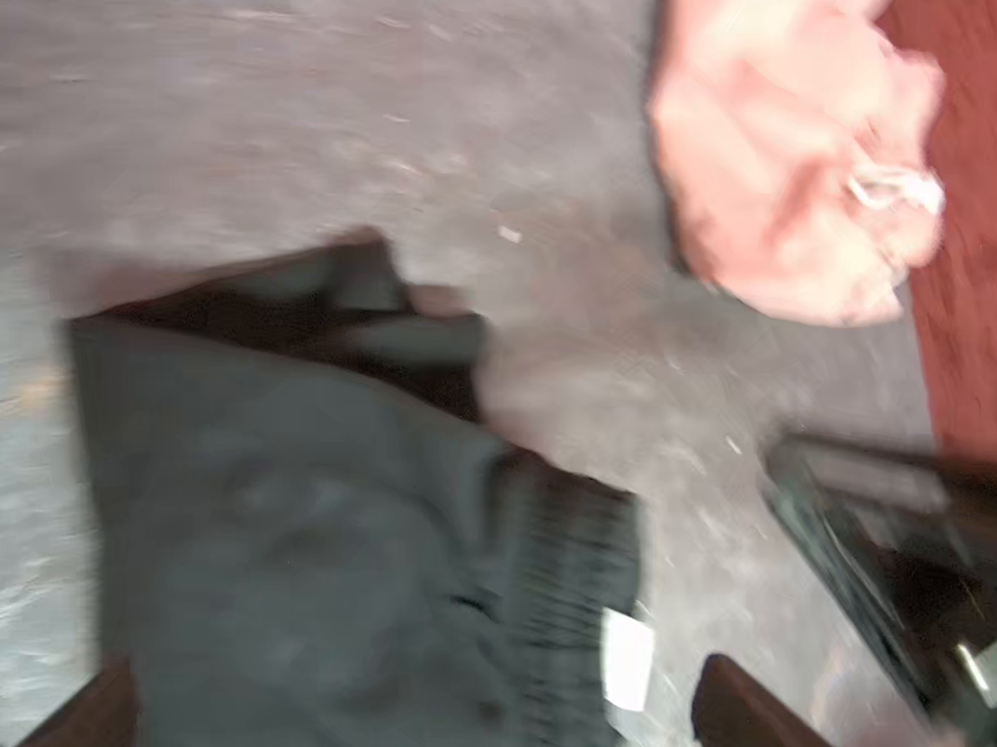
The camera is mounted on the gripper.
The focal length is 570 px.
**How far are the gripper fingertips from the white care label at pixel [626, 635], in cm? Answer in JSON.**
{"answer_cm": 18.2}

